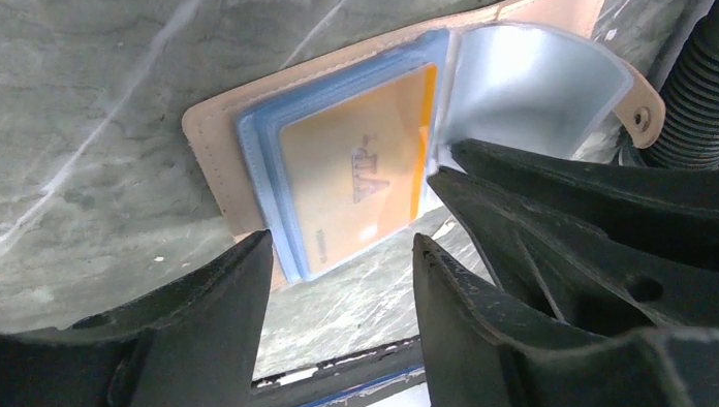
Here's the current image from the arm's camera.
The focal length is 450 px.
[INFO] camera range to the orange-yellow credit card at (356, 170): 158 mm
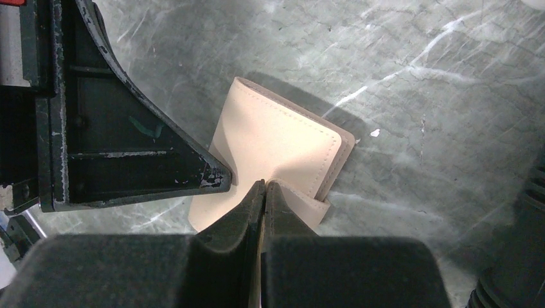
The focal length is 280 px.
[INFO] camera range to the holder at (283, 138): 148 mm
